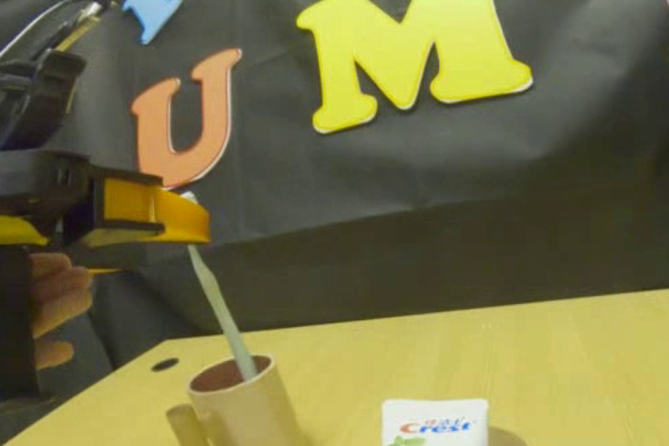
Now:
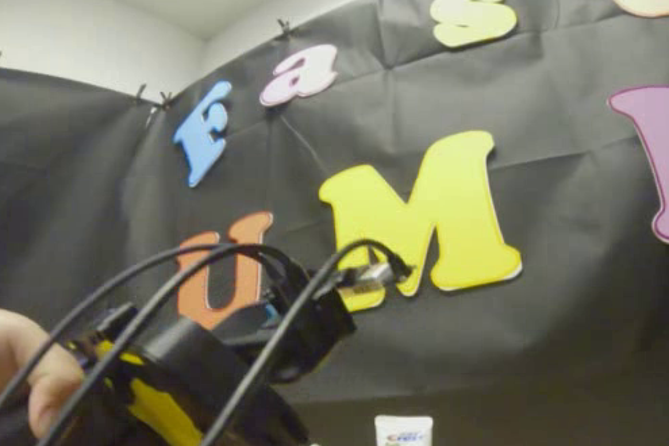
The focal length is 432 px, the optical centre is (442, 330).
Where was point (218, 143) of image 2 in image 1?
[174, 0]
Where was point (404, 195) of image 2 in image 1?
[397, 15]
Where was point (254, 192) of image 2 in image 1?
[219, 34]
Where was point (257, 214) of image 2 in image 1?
[223, 52]
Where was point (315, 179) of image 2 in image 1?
[291, 10]
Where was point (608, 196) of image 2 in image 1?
[626, 26]
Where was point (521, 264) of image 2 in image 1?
[531, 78]
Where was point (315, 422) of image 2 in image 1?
[306, 255]
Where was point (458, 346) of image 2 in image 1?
[465, 162]
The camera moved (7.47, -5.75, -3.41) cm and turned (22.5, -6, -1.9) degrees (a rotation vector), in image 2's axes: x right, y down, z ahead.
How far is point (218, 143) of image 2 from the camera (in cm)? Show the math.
Same point in image 1: (174, 0)
Lens distortion: too large to triangulate
Estimated depth ≈ 96.4 cm
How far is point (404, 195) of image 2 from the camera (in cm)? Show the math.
Same point in image 1: (397, 15)
Lens distortion: too large to triangulate
Estimated depth ≈ 73.2 cm
